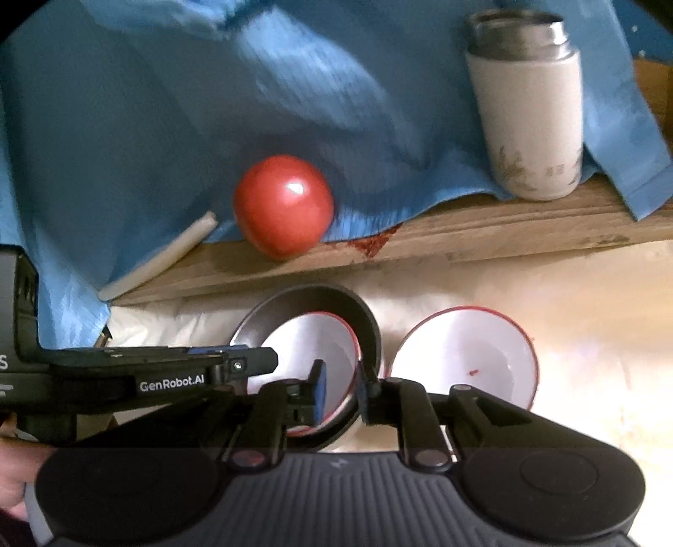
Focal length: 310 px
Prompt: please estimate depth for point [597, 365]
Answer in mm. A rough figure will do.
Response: 147

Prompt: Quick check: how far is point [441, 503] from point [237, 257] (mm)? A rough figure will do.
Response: 253

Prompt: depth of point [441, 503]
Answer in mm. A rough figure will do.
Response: 42

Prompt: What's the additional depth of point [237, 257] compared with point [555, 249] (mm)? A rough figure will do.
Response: 111

